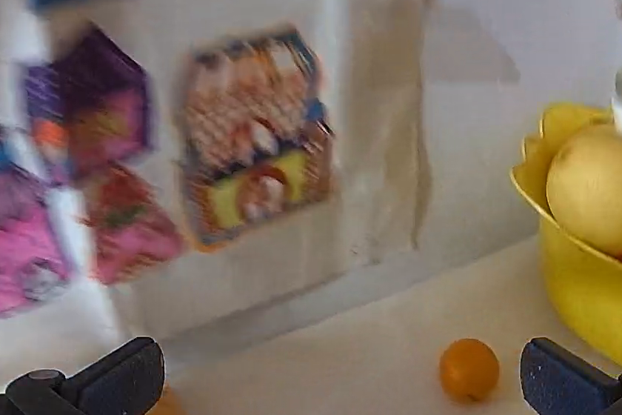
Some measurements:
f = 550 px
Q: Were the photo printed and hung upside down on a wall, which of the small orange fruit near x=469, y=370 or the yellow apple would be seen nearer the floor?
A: the yellow apple
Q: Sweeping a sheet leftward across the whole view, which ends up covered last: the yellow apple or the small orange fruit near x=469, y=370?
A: the small orange fruit
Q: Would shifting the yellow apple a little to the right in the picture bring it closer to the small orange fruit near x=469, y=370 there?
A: no
